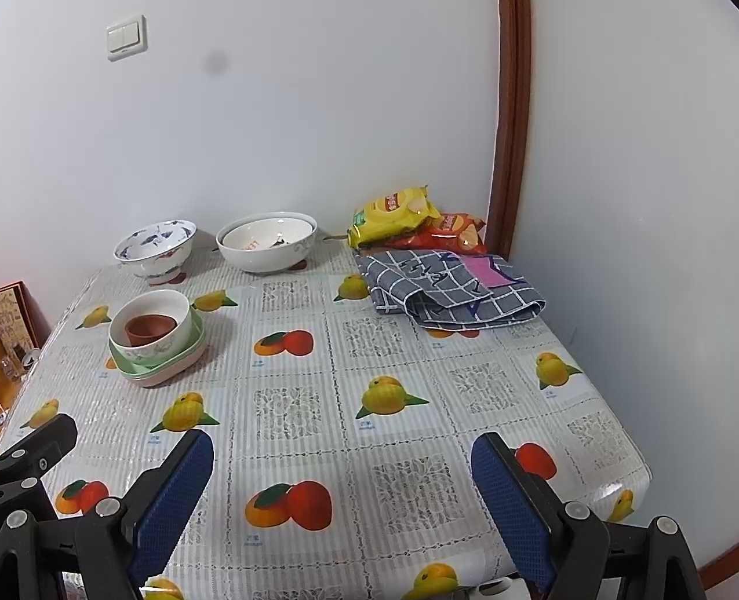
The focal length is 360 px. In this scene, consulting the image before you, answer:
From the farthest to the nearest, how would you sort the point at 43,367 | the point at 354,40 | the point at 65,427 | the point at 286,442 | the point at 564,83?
the point at 354,40 > the point at 564,83 > the point at 43,367 > the point at 286,442 > the point at 65,427

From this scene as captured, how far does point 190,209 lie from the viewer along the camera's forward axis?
702 millimetres

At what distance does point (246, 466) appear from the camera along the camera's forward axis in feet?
1.063

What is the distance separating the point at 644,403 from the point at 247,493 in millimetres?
592

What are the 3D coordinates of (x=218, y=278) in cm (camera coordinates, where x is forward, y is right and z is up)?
(63.6, -28.5, 4.5)

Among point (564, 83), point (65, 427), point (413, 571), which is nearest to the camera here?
point (65, 427)

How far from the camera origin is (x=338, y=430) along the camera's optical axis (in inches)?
14.55

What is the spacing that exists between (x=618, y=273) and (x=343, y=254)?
52.4cm

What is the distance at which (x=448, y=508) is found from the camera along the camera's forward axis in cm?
29.6

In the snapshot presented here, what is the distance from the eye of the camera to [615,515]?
0.284 m

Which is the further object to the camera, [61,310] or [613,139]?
[61,310]

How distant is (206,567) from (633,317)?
66.8 cm

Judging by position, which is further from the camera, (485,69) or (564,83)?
(485,69)

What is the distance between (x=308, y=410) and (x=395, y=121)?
0.617m

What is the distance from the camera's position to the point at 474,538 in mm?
268

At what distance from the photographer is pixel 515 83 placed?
64.7 centimetres

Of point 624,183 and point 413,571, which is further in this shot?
point 624,183

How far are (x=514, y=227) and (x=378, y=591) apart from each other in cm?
80.8

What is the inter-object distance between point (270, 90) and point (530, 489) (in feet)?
2.489

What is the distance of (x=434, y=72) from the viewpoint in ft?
2.149

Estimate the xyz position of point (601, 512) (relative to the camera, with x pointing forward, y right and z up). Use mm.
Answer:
(278, 262, -221)

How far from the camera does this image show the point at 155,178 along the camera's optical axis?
64.5 centimetres

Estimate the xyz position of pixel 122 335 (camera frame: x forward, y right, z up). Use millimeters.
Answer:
(397, -332, -40)
